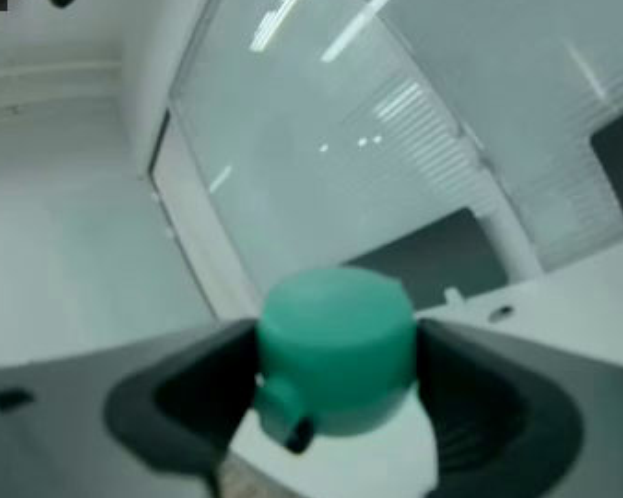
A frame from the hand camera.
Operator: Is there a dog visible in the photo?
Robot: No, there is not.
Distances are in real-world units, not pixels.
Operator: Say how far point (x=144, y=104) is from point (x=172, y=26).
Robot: 76.3 cm
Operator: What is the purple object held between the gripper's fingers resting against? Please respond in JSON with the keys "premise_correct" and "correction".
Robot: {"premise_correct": false, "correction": "The object between the gripper's fingers is green, not purple."}
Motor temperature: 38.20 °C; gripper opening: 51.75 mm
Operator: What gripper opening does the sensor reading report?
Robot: The reported gripper opening is 51.75 mm.
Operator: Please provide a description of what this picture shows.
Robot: A rounded green object is held between the dark fingers of a gripper in a bright indoor space, with glass panels, dark screen-like shapes and a white surface in the background.
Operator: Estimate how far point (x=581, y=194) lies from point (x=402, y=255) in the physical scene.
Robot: 49.3 cm
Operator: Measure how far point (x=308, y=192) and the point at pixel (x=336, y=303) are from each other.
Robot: 94.0 cm
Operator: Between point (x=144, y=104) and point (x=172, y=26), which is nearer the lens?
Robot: point (x=172, y=26)
